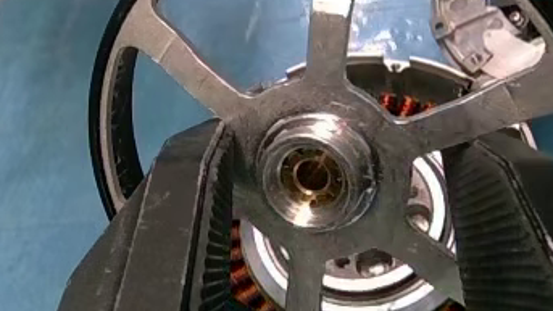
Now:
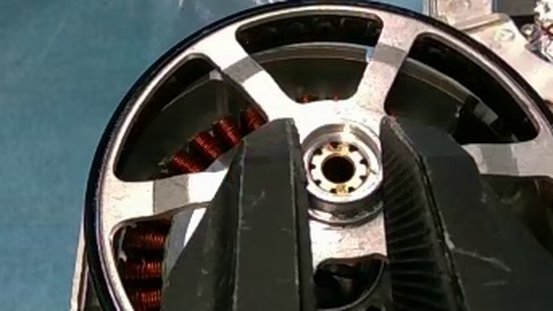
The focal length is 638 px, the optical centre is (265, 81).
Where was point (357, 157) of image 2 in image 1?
moved
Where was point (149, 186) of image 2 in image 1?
hidden
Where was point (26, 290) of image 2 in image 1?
hidden
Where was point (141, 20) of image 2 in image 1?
[217, 56]
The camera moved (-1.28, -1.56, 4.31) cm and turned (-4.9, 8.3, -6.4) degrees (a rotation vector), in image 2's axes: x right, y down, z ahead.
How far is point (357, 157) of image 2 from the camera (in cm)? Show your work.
Same point in image 1: it moved, so can't triangulate
Estimated depth: about 10.7 cm
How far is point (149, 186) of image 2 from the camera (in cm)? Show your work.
Same point in image 1: hidden, so can't triangulate
Estimated depth: about 10.8 cm
